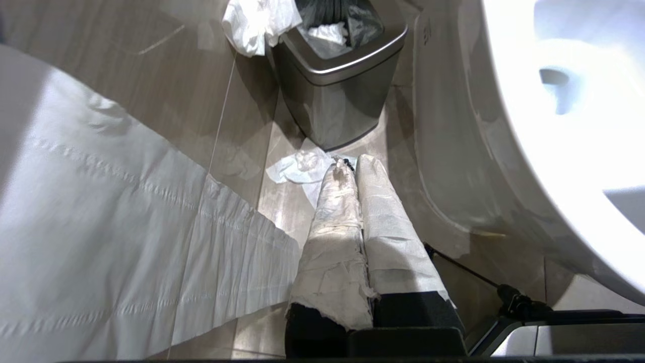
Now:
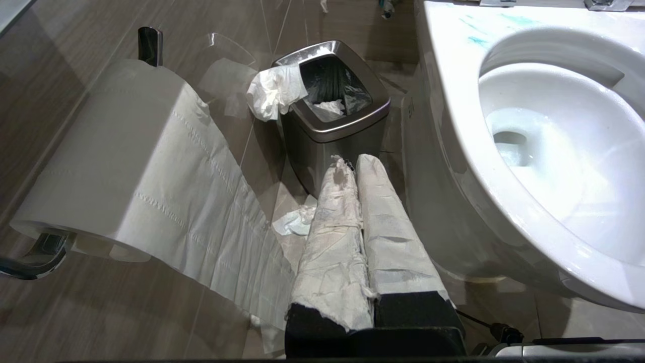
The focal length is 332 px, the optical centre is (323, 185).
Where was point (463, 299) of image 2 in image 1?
[467, 250]
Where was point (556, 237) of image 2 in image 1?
[613, 235]
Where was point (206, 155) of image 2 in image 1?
[129, 183]
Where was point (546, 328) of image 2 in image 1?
[551, 284]
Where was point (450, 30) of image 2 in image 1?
out of view
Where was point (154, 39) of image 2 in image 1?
out of view
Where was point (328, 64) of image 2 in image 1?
out of view
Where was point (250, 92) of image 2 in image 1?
[227, 18]
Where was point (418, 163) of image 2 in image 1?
[432, 102]
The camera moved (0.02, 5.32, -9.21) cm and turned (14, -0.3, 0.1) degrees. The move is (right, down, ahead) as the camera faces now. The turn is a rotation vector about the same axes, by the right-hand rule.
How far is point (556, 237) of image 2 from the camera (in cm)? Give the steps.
Same point in image 1: (613, 235)
Lens distortion: small
With the camera's turn undone = (613, 235) rotated by (-14, 0.3, -0.1) degrees = (637, 323)
Disparity in y = 323 - 237 = 86 px
Pixels from centre = 323 - 185 = 138 px
Depth = (focal length * move down - pixels from centre * move ahead) / disparity = (332 * 5.32 - 138 * (-9.21)) / 86 = (1766.24 - (-1270.98)) / 86 = 3037.22 / 86 = 35.3 cm
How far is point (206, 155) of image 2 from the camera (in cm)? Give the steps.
Same point in image 1: (129, 183)
Lens distortion: small
With the camera's turn undone = (129, 183) rotated by (-14, 0.3, -0.1) degrees = (126, 266)
Disparity in y = 266 - 155 = 111 px
Pixels from centre = 266 - 185 = 81 px
Depth = (focal length * move down - pixels from centre * move ahead) / disparity = (332 * 5.32 - 81 * (-9.21)) / 111 = (1766.24 - (-746.01)) / 111 = 2512.25 / 111 = 22.6 cm
